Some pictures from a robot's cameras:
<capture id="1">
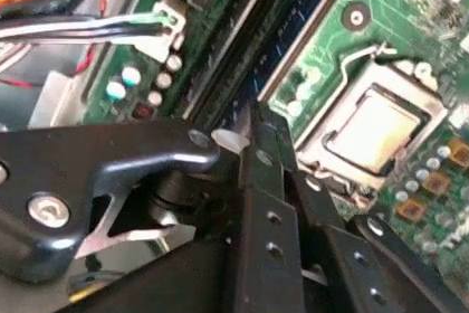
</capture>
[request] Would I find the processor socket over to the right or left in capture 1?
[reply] right
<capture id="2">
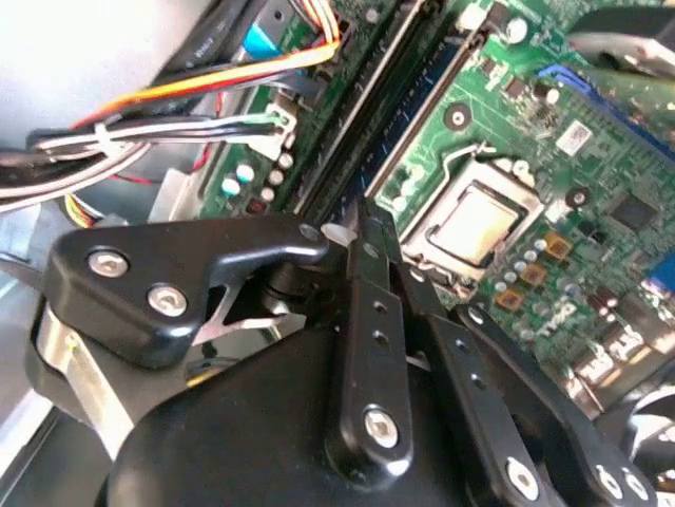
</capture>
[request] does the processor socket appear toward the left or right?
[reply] right
